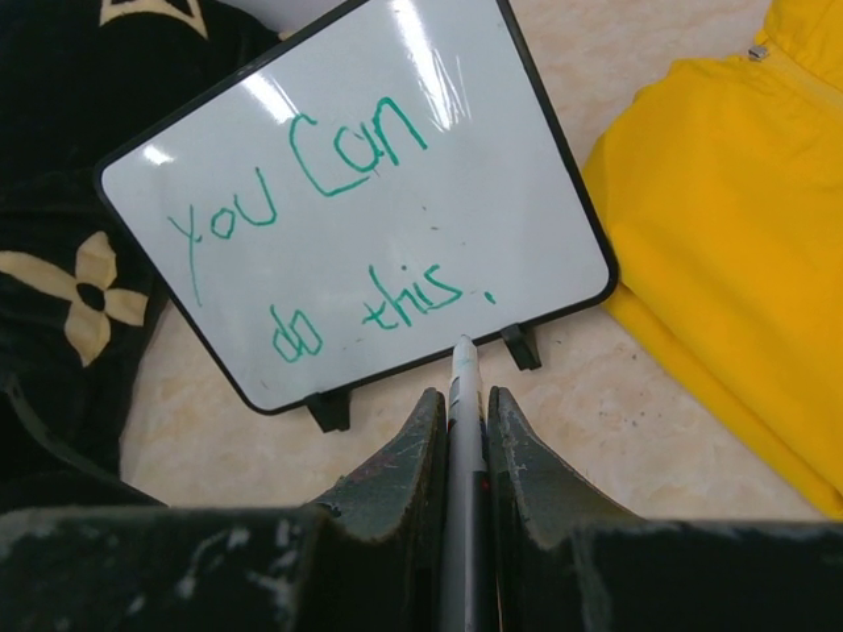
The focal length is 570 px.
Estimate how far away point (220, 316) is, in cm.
41.0
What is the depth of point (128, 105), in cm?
59.9
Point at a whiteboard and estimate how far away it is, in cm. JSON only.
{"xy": [353, 207], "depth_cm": 35.2}
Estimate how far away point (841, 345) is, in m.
0.28
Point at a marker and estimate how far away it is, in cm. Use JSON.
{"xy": [465, 543], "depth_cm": 8.6}
